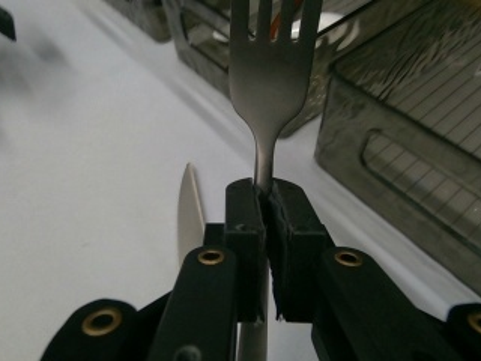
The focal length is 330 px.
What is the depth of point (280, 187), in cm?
9.5
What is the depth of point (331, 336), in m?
0.064
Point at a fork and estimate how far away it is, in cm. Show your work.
Location: (271, 62)
Edges: (231, 95), (305, 98)
Size in pixels = sqrt((305 - 231)**2 + (98 - 95)**2) = 74 px
Actual size ~ 2.0 cm
Distance = focal length * actual size / size in pixels = 330 * 2.0 / 74 = 8.9 cm
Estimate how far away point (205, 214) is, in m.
0.216
